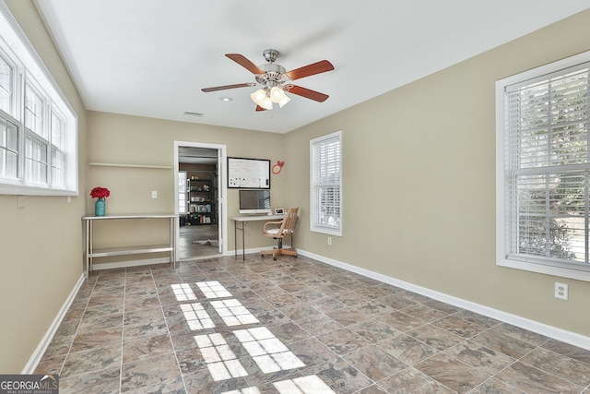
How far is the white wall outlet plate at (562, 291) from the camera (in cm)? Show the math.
Endpoints: (561, 282), (561, 299)
Actual size ≈ 12.9 cm
Apparent size = 299 - 282 = 17 px
Focal length ≈ 300 px
Depth = focal length * actual size / apparent size = 300 * 12.9 / 17 = 227.6 cm
